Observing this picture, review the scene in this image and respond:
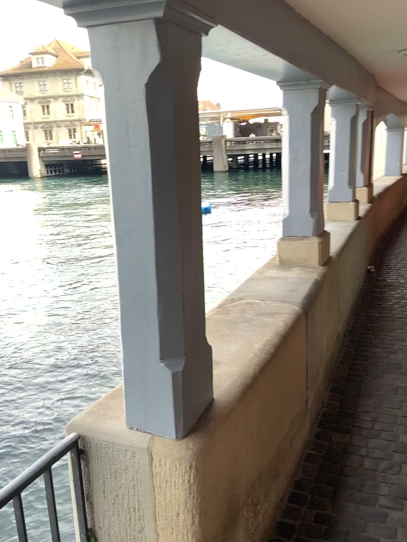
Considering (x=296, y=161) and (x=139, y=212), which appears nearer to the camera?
(x=139, y=212)

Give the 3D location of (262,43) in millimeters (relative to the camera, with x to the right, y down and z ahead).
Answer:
(221, -852, 2029)

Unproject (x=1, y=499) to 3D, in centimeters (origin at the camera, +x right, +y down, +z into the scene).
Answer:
(-52, 58, 139)

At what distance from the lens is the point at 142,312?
1491 mm

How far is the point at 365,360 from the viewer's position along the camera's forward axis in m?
3.76

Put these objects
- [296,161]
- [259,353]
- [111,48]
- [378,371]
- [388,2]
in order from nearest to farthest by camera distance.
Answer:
1. [111,48]
2. [259,353]
3. [388,2]
4. [296,161]
5. [378,371]

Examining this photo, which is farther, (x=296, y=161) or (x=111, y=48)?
(x=296, y=161)

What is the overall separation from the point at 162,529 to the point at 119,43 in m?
1.35

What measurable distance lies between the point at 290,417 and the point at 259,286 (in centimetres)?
73

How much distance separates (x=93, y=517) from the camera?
1687 mm

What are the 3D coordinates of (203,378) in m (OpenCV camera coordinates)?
(0.00, 0.34, 1.72)

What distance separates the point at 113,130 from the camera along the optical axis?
1404 mm

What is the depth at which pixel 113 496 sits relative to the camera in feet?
5.39

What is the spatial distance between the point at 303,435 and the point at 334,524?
0.66m

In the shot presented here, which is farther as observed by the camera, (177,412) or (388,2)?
(388,2)

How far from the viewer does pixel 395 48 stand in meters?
3.82

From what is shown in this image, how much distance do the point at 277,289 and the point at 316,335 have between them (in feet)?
1.71

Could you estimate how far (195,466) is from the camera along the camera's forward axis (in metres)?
1.58

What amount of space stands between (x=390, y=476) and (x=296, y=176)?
1.77 m

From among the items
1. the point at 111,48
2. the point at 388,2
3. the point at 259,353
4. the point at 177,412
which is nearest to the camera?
the point at 111,48

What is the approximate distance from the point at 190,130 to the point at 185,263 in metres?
0.36

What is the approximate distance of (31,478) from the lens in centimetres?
150

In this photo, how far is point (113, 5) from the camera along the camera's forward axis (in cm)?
122
